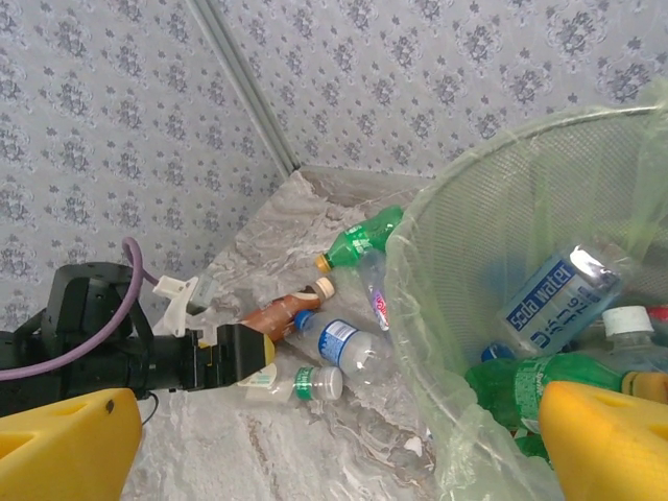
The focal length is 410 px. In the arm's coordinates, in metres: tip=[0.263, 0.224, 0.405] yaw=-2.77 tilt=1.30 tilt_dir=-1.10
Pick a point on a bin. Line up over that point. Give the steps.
Bin: at (492, 209)
Where the gripper would land: below the picture
Offset right in the picture ≈ 0.081 m
Offset up in the picture ≈ 0.216 m
Picture right, in the arm's axes = (cos(yaw), sin(yaw)) = (cos(-2.77), sin(-2.77)) = (-0.932, -0.363)
Picture up, in the arm's axes = (-sin(yaw), cos(yaw)) = (0.363, -0.932)
Move = offset right × picture right + offset up × picture up = 0.081 × (-0.932, -0.363) + 0.216 × (0.363, -0.932) = (0.003, -0.231) m
Goal = tip + move = (0.263, 0.224) + (0.003, -0.231) = (0.266, -0.007) m
Distance to move = √(0.003² + (-0.231)²) = 0.231 m
Already lined up (within 0.02 m)? 0.231 ≥ 0.02, so no
